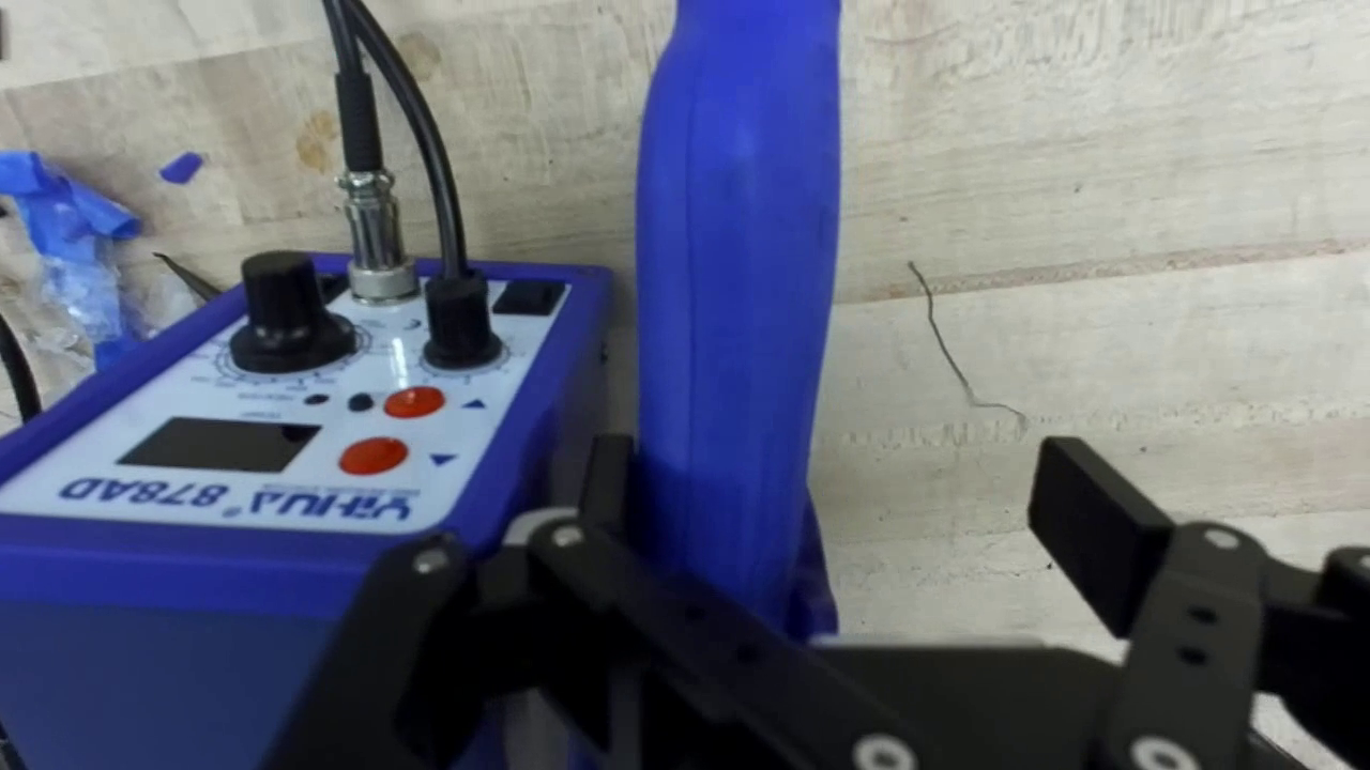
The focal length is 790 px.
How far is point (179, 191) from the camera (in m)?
0.235
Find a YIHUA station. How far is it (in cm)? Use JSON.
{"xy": [284, 496], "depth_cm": 13.5}
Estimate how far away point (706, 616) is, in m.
0.091
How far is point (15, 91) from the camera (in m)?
0.224
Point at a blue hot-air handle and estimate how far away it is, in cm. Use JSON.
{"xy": [739, 311], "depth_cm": 13.4}
